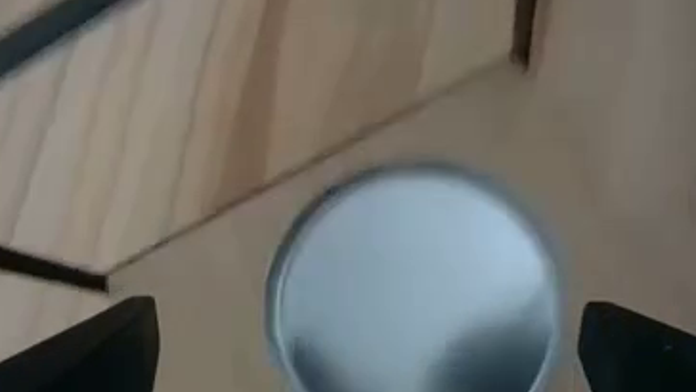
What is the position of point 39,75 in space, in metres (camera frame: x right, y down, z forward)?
(-0.177, -0.069, 0.352)

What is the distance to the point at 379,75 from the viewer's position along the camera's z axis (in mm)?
309

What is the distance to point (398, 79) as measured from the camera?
0.306 m

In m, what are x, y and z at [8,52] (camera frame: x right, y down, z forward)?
(-0.074, -0.031, 0.134)

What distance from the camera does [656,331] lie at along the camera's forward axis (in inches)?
3.63

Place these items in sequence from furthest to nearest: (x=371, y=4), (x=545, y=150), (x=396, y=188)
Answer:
(x=371, y=4) > (x=545, y=150) > (x=396, y=188)

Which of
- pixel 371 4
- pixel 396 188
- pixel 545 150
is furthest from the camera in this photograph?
pixel 371 4

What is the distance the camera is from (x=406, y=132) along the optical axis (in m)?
0.292

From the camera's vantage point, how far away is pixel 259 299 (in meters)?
0.264

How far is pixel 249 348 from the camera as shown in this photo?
0.263 meters

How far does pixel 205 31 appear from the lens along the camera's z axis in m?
0.339

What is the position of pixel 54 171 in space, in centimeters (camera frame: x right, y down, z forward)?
(-15.9, -1.3, 33.1)

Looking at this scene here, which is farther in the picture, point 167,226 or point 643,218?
point 167,226

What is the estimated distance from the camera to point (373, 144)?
281 mm

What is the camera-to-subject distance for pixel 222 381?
0.267m

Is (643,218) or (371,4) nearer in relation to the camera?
(643,218)

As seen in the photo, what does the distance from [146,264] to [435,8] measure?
186 millimetres

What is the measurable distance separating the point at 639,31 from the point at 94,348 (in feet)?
0.929

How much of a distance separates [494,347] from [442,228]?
1.93 inches

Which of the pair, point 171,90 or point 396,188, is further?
point 171,90

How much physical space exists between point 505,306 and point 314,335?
0.074m

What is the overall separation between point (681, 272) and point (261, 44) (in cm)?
22.6

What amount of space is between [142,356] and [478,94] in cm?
23.1
